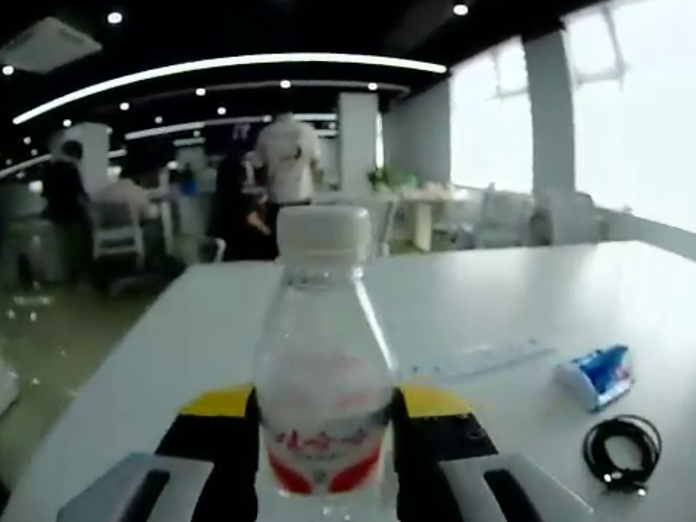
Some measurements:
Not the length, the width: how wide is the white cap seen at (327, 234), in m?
0.017
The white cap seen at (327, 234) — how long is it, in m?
0.028
